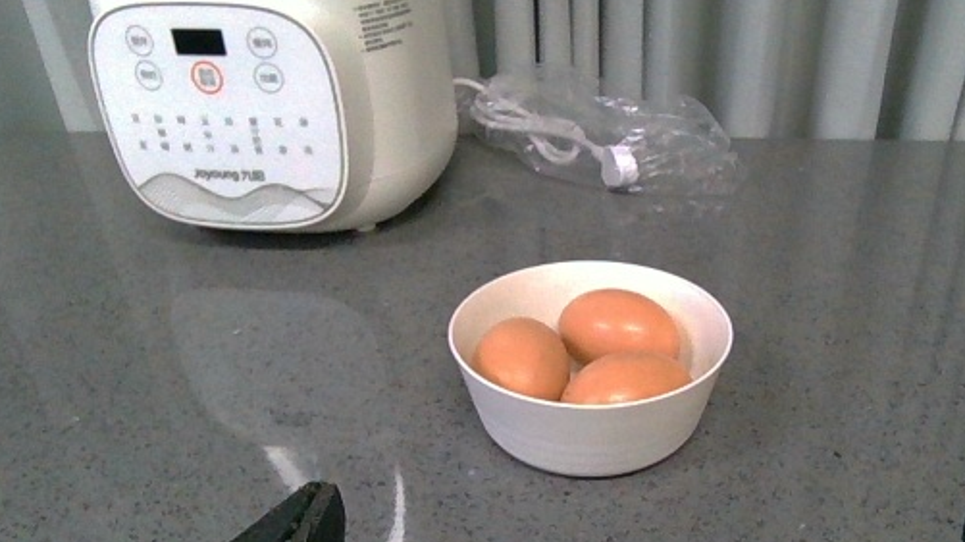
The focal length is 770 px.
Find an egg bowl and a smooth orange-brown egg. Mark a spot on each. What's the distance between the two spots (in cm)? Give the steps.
Egg bowl: at (565, 438), depth: about 28.3 cm
Smooth orange-brown egg: at (625, 375), depth: about 29.1 cm
Offset in the image plane: about 3.2 cm
Depth offset = 29.1 - 28.3 = 0.8 cm
Straight-line distance = sqrt(offset in the image plane^2 + depth offset^2) = sqrt(3.2^2 + 0.8^2) = 3.3 cm
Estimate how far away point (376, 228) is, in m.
0.523
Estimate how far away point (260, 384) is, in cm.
36.4
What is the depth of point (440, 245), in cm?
49.9
